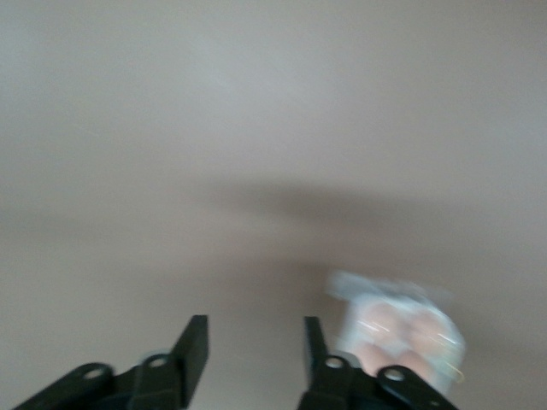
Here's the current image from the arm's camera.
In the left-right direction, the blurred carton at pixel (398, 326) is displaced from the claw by 0.139m right.
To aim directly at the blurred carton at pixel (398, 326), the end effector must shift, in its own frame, down.
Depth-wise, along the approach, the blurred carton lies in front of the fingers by 0.178m.
